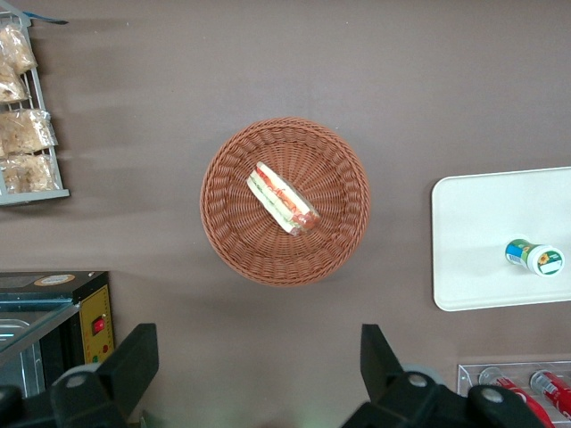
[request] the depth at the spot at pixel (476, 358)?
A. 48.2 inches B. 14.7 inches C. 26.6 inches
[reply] C. 26.6 inches
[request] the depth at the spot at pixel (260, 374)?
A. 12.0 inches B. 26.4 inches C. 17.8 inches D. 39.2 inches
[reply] B. 26.4 inches
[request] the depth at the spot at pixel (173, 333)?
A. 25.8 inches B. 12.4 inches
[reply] A. 25.8 inches
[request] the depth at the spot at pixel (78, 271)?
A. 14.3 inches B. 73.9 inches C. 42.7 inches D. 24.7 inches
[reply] D. 24.7 inches
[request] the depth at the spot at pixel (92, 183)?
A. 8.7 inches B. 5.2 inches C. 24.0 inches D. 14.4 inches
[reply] C. 24.0 inches
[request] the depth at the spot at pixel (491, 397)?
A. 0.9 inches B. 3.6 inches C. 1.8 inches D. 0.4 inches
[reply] B. 3.6 inches
